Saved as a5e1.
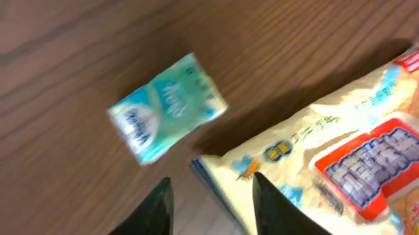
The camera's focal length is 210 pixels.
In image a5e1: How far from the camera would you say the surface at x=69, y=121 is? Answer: 179 mm
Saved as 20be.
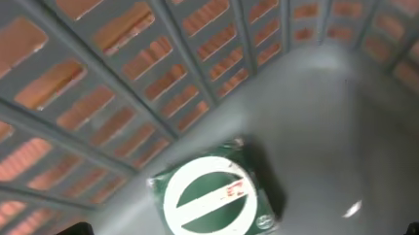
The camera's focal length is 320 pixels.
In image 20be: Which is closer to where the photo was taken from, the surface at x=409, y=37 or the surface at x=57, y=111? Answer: The surface at x=57, y=111
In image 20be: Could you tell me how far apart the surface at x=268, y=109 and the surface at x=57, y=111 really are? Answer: 139 mm
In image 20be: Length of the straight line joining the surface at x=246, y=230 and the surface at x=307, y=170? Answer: 62 mm
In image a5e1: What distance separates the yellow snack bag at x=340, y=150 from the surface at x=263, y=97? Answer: 71 mm
